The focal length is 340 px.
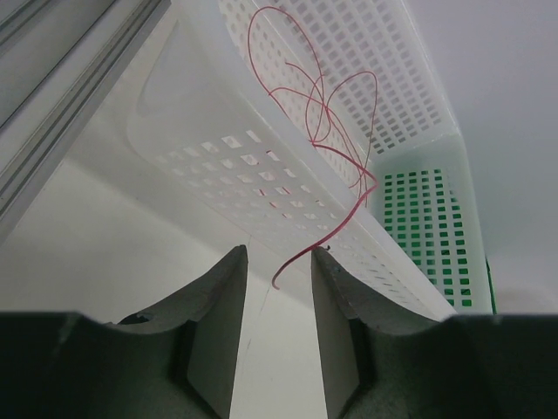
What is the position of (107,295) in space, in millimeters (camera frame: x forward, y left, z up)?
(154, 78, -36)

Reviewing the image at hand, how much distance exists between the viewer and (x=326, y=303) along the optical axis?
0.105 meters

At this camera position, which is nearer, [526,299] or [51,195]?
[51,195]

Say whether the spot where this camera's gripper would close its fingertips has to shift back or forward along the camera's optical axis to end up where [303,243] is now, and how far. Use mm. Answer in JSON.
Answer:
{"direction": "forward", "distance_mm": 42}

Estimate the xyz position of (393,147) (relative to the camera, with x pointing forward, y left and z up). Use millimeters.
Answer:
(411, -136, 81)

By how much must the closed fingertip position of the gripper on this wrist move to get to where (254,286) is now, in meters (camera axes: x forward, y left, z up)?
(0.078, 0.016, -0.030)

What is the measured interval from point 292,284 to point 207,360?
0.591 ft

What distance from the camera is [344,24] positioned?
1.011 ft

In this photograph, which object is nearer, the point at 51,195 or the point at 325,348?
the point at 325,348

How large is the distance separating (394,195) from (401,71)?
0.444 feet

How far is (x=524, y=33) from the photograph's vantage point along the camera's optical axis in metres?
0.317

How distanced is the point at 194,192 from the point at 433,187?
0.294 m

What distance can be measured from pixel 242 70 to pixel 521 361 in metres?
0.082

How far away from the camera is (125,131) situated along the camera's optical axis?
17.5 cm

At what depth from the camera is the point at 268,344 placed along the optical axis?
0.226 metres

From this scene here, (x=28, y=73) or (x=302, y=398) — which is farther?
(x=302, y=398)

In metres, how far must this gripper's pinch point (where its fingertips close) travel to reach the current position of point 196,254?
0.067

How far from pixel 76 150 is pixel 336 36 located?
257 mm

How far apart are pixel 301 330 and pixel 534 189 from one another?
0.432 m

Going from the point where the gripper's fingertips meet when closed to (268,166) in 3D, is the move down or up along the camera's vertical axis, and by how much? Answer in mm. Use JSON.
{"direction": "up", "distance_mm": 35}

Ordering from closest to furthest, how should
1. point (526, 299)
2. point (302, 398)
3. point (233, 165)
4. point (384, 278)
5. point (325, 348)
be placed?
point (325, 348) < point (233, 165) < point (384, 278) < point (302, 398) < point (526, 299)

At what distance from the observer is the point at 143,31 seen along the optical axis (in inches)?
7.76

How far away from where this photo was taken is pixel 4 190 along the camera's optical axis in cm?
13.6

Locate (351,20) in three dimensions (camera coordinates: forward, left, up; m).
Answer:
(0.306, -0.064, 0.175)

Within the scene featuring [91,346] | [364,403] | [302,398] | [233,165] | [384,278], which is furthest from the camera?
[302,398]

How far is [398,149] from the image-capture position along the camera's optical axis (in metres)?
0.412

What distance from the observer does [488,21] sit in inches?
12.36
